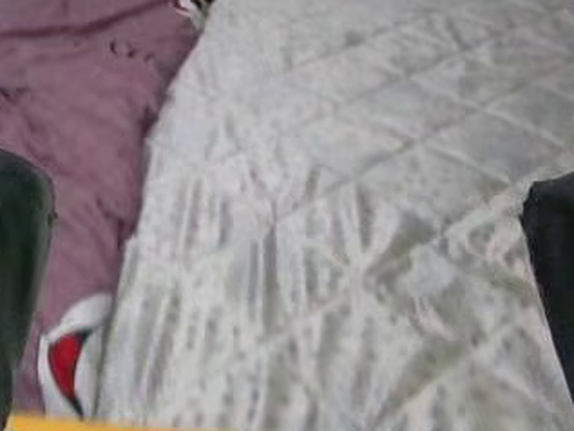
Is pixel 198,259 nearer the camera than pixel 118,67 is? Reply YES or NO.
YES

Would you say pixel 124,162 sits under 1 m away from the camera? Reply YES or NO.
YES

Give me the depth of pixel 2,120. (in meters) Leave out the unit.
0.653

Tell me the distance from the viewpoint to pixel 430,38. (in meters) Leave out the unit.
0.881

